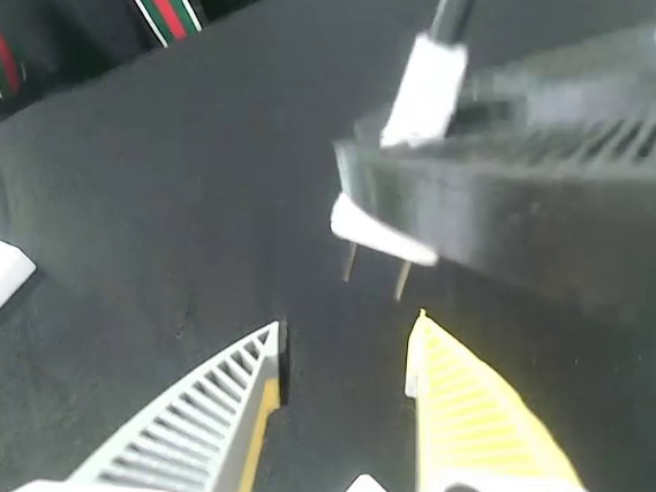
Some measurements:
Q1. the camera and the spot at pixel (479, 237) more than 3.7 cm apart?
A1. yes

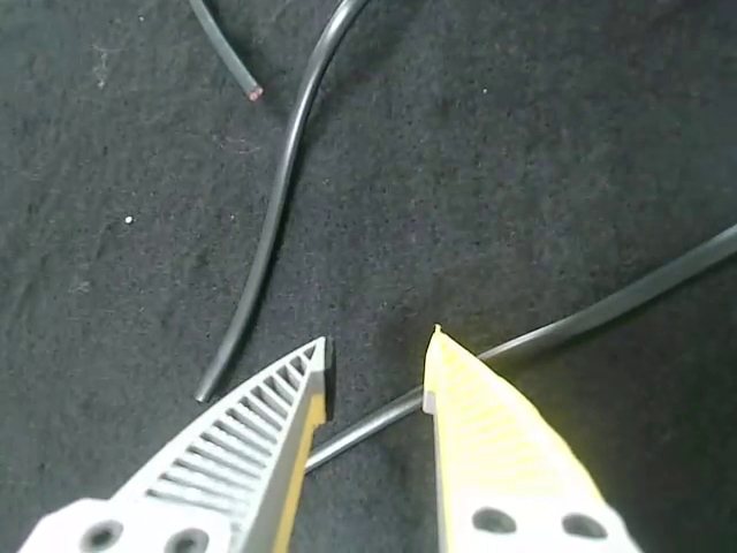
Q2. the camera and the spot at pixel (470, 279) more than 6 cm apart?
A2. yes

